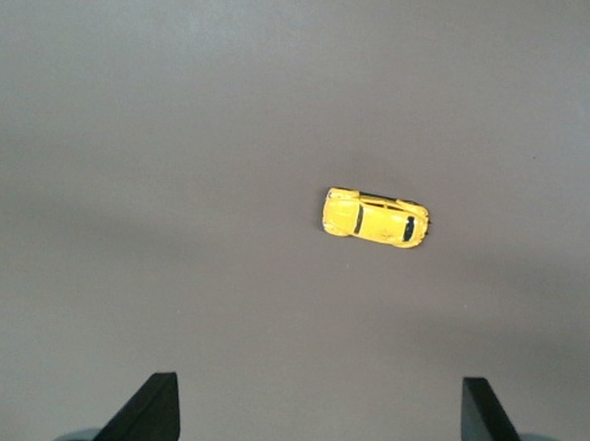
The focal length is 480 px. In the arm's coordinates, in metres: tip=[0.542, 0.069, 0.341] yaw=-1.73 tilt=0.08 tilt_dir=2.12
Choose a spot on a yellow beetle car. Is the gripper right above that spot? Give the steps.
Yellow beetle car: pixel (376, 218)
Going straight down, the gripper lands at: (361, 219)
Offset right in the image ≈ 0.014 m
Offset up in the image ≈ 0.001 m
Image right, in the arm's axes = (cos(yaw), sin(yaw)) = (cos(-1.73), sin(-1.73)) = (-0.159, -0.987)
Image up, in the arm's axes = (-sin(yaw), cos(yaw)) = (0.987, -0.159)
Move = offset right × image right + offset up × image up = 0.014 × (-0.159, -0.987) + 0.001 × (0.987, -0.159) = (-0.001, -0.014) m
New position = tip + move = (0.542, 0.069) + (-0.001, -0.014) = (0.541, 0.055) m
Distance to move = √((-0.001)² + (-0.014)²) = 0.014 m
Lined up (within 0.02 m)? 0.014 < 0.02, so yes
